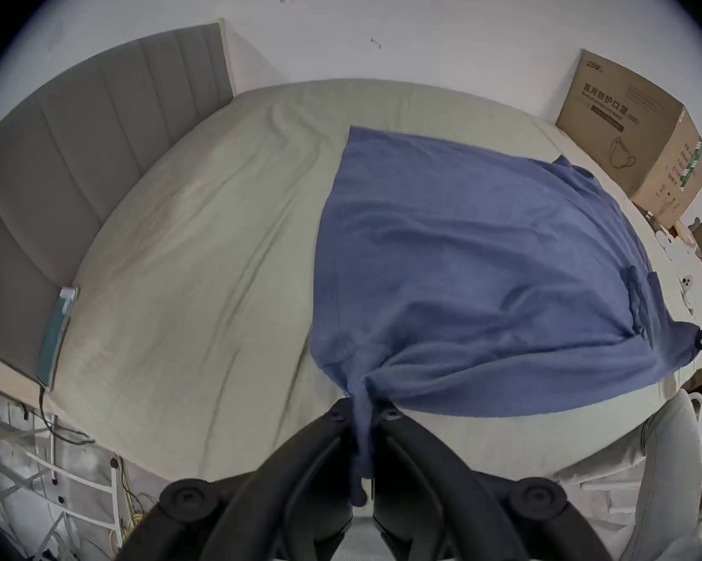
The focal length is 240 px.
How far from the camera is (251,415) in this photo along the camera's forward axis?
5.84 inches

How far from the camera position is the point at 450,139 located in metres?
0.404

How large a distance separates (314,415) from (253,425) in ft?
0.150

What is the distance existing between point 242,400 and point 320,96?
0.754 m

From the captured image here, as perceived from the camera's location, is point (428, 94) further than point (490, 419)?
Yes

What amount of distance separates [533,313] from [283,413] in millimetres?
225

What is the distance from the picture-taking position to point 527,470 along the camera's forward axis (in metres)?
0.117

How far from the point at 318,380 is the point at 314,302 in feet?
0.209

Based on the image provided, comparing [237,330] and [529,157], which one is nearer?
[237,330]

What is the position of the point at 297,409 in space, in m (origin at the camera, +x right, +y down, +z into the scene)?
(-0.039, 0.090, 0.153)

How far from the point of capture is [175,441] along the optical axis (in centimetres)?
13.0

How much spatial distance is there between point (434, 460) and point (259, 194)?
0.324 m

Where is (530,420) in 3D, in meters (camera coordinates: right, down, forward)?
(0.148, 0.113, 0.141)

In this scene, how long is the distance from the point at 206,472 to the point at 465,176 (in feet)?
1.468

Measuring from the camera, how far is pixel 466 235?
0.755 ft

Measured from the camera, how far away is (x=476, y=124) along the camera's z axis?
487 mm

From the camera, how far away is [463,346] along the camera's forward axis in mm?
161

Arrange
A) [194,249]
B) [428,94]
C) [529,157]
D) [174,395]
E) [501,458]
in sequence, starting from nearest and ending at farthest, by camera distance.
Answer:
[501,458] < [174,395] < [194,249] < [529,157] < [428,94]

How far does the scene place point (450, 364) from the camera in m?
0.152

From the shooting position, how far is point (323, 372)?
16.9 centimetres

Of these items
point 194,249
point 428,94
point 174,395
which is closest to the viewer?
point 174,395

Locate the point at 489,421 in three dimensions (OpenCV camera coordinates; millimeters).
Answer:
(106, 107, 146)

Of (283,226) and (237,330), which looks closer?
(237,330)
